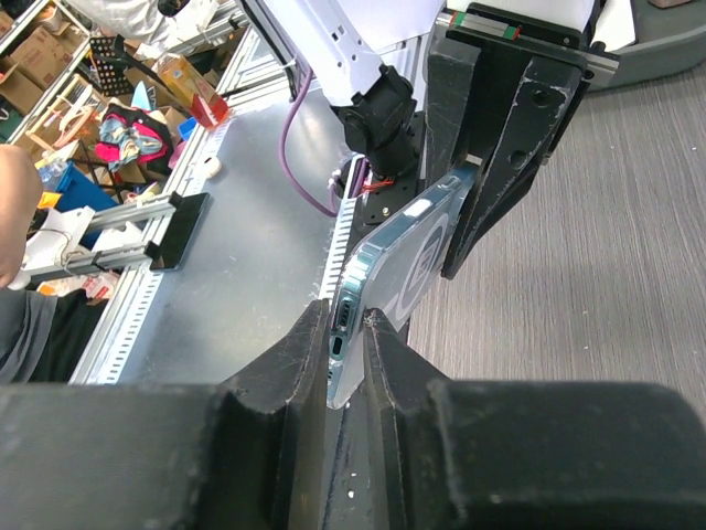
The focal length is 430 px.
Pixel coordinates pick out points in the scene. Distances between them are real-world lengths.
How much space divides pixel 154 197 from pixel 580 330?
781 mm

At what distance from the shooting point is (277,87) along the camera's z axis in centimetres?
90.2

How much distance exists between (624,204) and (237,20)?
1172mm

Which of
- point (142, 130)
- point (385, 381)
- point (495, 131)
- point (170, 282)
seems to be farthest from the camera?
point (142, 130)

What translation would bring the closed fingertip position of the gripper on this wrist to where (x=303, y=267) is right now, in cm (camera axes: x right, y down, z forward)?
(-6.7, -1.4, 44.3)

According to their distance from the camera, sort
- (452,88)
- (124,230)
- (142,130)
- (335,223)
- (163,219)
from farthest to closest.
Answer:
(142,130) > (124,230) > (163,219) > (335,223) > (452,88)

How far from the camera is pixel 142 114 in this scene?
2.598 meters

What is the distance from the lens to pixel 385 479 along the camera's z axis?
0.061 metres

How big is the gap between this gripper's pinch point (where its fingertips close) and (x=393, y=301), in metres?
0.039

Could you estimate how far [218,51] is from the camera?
4.496 ft

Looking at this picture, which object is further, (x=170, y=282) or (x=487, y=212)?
(x=170, y=282)

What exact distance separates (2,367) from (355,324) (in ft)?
3.154

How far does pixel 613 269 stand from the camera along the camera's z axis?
40.5 cm

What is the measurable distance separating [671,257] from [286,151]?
59.0 cm

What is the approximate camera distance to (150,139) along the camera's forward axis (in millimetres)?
2536

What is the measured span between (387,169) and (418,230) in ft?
1.368

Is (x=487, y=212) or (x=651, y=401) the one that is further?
(x=487, y=212)

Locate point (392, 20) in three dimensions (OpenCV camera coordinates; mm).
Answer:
(65, -425, 747)

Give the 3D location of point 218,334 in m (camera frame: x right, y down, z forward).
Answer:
(-0.189, 0.097, 0.601)

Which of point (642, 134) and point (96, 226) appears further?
point (96, 226)

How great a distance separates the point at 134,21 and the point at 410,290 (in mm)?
1517

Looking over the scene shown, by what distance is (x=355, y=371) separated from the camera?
169 mm

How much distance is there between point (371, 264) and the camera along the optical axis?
0.142m

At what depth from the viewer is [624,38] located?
49.5 cm

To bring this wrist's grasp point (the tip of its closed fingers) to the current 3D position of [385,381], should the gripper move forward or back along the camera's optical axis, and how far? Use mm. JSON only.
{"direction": "back", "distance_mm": 68}

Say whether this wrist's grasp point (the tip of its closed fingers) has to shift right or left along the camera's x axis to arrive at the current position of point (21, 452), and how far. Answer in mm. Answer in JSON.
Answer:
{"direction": "left", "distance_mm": 21}

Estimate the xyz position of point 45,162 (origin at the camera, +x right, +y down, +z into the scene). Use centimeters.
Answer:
(-170.2, -56.0, 235.4)
